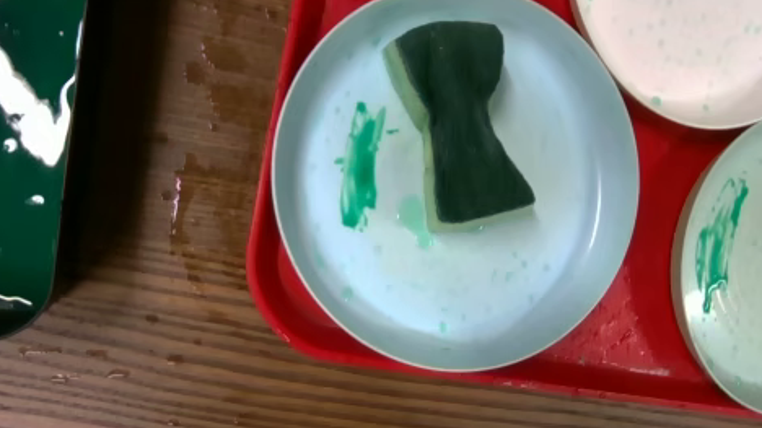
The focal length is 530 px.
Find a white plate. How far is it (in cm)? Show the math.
Pixel: (458, 303)
Edges: (272, 178), (637, 178)
Apparent span = 637 − 272 = 365 px
Physical span ≈ 18.2 cm
Depth = focal length × physical span / apparent span = 530 × 18.2 / 365 = 26.4 cm
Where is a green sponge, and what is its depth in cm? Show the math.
Pixel: (445, 59)
Edges: (437, 23), (488, 220)
Apparent span = √((488 − 437)² + (220 − 23)²) = 203 px
Physical span ≈ 8.8 cm
Depth = focal length × physical span / apparent span = 530 × 8.8 / 203 = 23.0 cm
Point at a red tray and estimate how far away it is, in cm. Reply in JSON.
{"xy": [621, 358], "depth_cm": 30.7}
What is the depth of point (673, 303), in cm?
31.2
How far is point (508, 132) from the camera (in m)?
0.27
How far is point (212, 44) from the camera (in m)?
0.24
